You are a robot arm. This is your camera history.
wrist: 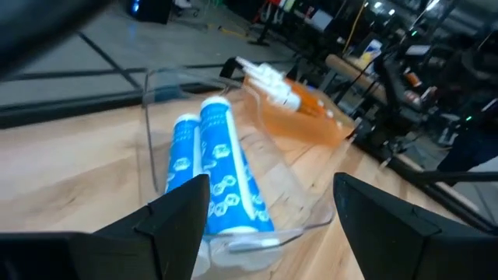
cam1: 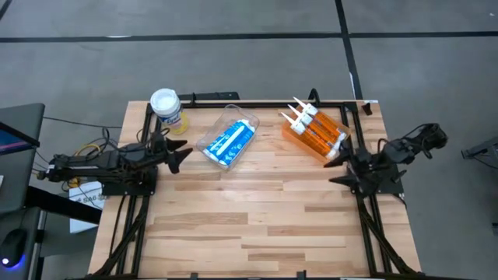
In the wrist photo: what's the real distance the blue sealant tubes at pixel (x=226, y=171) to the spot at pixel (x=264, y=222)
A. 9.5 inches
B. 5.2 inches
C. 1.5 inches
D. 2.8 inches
D.

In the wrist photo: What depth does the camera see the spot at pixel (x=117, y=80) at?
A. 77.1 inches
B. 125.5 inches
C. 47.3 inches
A.

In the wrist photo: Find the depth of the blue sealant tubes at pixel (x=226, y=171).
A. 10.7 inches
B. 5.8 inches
A.

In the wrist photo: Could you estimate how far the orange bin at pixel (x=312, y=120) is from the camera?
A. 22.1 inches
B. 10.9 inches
A.

